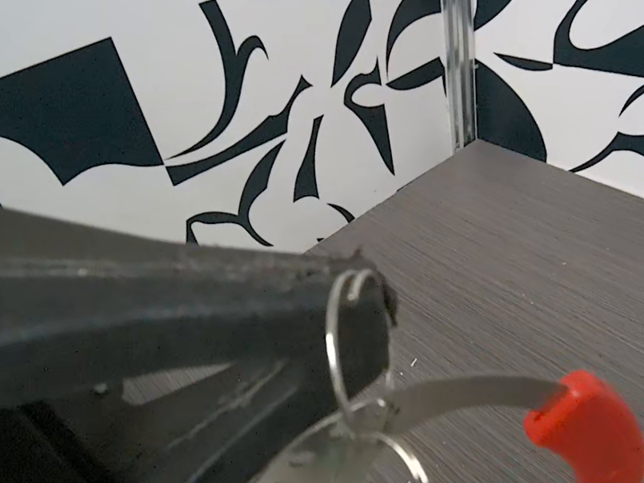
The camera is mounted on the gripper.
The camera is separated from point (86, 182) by 24 inches.
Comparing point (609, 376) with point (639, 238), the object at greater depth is point (639, 238).
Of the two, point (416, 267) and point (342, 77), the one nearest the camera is point (416, 267).
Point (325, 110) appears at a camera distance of 30 inches.
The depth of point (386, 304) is 3 inches.
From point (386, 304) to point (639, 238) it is 25 inches.
